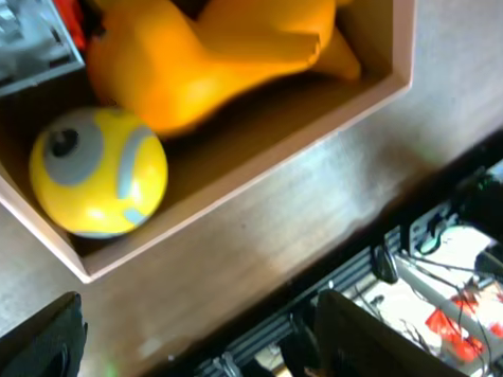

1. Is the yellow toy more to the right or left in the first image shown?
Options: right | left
left
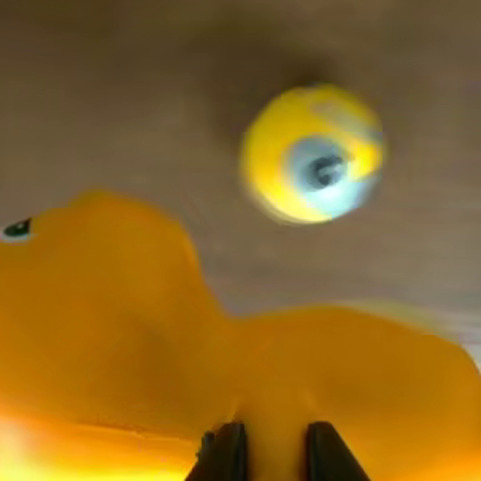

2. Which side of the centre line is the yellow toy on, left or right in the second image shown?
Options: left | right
right
